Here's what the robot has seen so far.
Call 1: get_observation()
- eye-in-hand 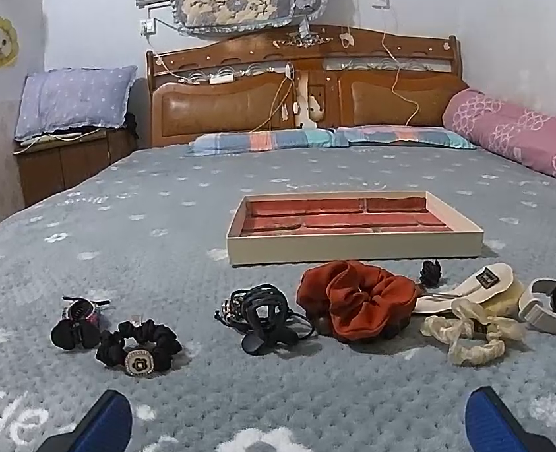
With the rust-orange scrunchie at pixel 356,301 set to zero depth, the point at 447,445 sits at -0.12 m.
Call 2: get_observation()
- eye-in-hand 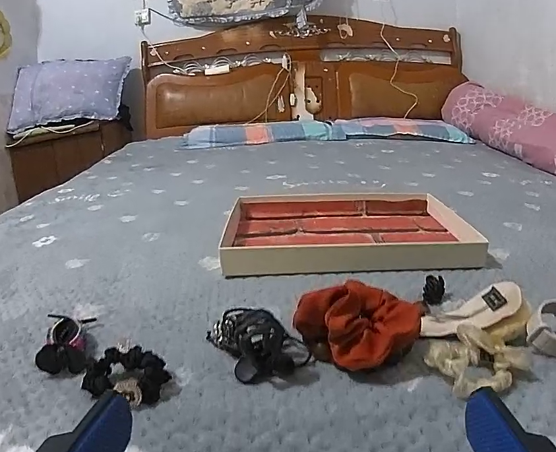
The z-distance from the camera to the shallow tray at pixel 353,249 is 0.46 m.
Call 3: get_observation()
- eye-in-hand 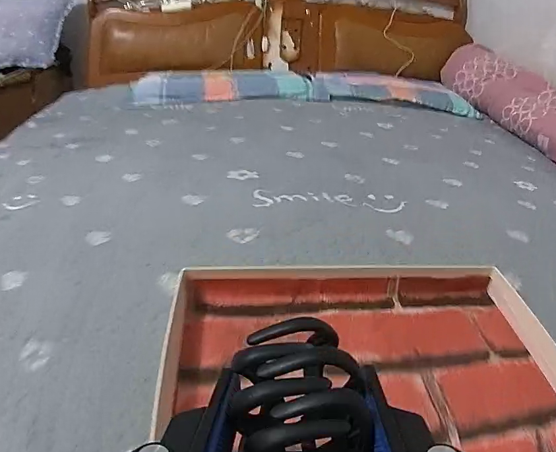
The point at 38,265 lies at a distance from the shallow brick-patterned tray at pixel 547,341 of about 0.55 m.
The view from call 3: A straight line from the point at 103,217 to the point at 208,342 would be 0.30 m long.
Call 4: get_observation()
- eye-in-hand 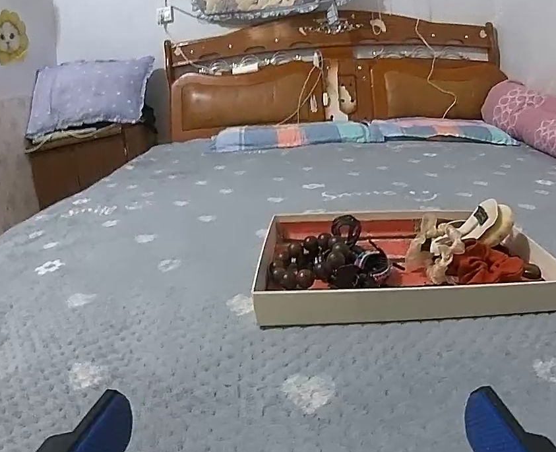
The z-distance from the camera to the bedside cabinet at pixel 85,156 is 1.82 m.
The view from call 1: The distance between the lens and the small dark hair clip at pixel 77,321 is 0.33 m.
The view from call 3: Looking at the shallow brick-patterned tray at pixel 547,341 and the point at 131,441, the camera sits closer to the point at 131,441.
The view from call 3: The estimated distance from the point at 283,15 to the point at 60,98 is 0.99 m.
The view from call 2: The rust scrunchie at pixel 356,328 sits 0.29 m from the camera.
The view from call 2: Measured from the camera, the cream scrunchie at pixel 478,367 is 0.27 m away.
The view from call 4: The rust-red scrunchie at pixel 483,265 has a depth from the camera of 0.39 m.
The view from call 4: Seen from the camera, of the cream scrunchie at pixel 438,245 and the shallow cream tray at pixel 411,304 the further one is the cream scrunchie.
